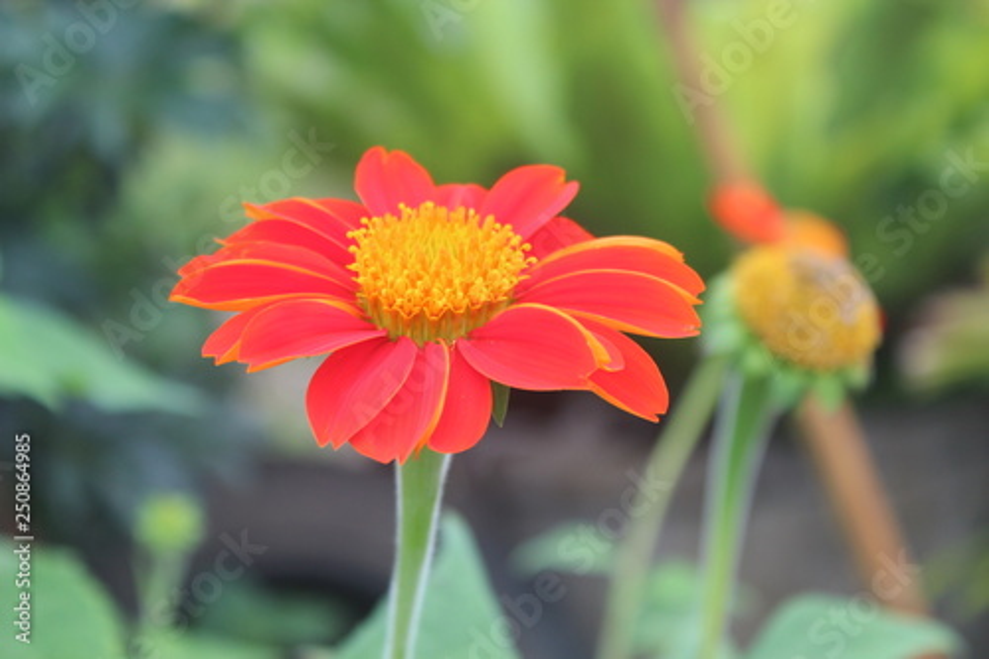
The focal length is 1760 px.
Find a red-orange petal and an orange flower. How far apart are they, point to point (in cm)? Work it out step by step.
Red-orange petal: at (622, 301), depth ~ 23.6 cm
Orange flower: at (440, 301), depth ~ 23.5 cm
Difference in the image plane ~ 2.4 cm
Depth difference = 23.6 - 23.5 = 0.1 cm
Total distance = sqrt(difference in the image plane**2 + depth difference**2) = sqrt(2.4**2 + 0.1**2) = 2.4 cm
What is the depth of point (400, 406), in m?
0.22
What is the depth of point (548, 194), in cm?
25.8
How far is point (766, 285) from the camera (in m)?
0.32
